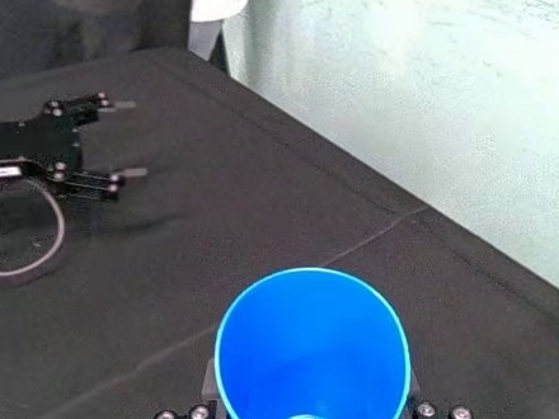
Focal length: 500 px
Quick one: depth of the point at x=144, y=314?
41.3 cm

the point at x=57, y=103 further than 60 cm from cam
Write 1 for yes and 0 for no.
0

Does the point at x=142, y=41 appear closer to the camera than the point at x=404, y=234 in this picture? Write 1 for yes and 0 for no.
0

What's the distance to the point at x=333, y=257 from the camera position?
47.0 cm

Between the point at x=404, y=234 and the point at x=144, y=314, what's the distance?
25.9 cm

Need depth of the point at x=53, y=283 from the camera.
43.6 cm

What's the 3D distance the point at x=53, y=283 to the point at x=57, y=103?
15.8 cm

